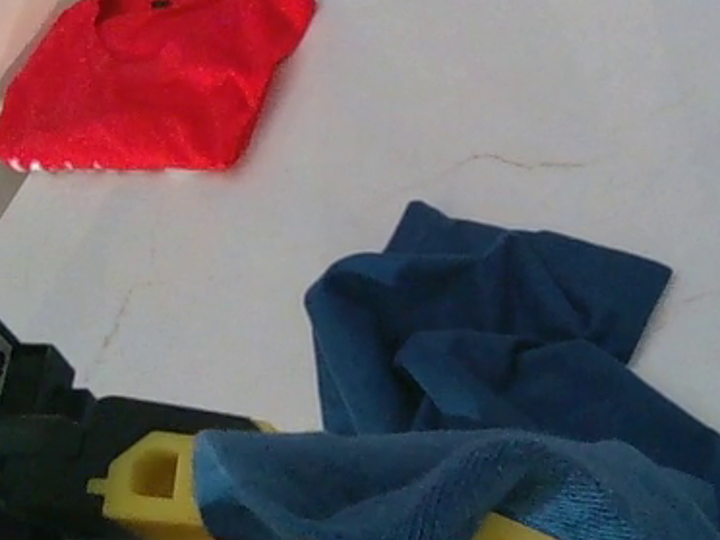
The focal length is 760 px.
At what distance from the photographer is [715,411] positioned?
34.3cm

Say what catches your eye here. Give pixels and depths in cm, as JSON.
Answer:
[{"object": "shirt", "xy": [571, 341], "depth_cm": 35.2}, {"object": "hem", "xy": [455, 515], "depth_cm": 7.6}]

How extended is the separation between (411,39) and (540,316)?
0.242 meters

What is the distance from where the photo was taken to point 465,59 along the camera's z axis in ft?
1.636

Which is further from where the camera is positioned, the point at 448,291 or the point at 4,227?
the point at 4,227

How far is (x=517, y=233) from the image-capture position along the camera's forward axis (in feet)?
1.369

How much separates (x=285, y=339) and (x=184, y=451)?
306 millimetres

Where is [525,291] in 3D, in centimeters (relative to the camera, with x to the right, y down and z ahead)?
(8.7, 1.1, 39.2)

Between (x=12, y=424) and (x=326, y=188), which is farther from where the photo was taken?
(x=326, y=188)

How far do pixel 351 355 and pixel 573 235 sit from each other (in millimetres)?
138

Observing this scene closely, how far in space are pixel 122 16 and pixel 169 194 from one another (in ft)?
0.582

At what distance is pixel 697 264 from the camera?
37.2 cm

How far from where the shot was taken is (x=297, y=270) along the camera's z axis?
49.9 cm

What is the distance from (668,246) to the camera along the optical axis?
383 mm

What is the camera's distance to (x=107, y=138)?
1.980 feet

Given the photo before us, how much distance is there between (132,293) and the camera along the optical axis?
568 mm

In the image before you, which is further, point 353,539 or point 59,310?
point 59,310

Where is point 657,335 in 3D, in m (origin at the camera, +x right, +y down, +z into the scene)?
(0.149, 0.033, 0.369)
